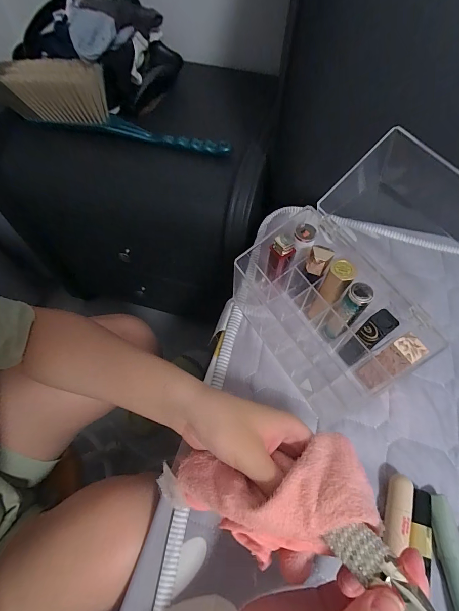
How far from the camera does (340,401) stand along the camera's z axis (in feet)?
1.022

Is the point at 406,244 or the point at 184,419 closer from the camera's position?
the point at 184,419

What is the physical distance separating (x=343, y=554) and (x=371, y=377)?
7.40 inches

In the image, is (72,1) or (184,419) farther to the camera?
(72,1)

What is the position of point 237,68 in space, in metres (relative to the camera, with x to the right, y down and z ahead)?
(0.019, -0.534, 0.731)

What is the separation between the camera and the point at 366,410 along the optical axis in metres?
0.306

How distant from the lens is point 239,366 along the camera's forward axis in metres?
0.334

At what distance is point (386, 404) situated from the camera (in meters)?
0.307

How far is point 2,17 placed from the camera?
0.786 meters

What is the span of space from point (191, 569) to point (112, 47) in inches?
27.10

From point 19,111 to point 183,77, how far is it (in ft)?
0.980

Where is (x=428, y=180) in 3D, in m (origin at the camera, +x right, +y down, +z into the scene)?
(0.270, -0.167, 0.424)

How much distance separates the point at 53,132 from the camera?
567 millimetres

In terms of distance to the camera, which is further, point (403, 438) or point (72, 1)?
point (72, 1)

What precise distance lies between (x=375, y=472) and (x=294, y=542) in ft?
0.466

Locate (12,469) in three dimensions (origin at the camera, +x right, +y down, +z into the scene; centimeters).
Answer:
(-29.5, 22.5, 41.7)

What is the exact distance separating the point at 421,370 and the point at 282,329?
15.4 cm

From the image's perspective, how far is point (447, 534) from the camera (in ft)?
0.813

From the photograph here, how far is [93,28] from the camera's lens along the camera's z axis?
491 mm

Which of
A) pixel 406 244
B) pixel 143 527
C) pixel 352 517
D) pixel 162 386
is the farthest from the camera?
pixel 406 244

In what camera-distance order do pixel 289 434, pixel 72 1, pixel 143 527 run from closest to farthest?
1. pixel 289 434
2. pixel 143 527
3. pixel 72 1

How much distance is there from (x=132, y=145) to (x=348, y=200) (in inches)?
15.04

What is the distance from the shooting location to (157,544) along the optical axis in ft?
0.846
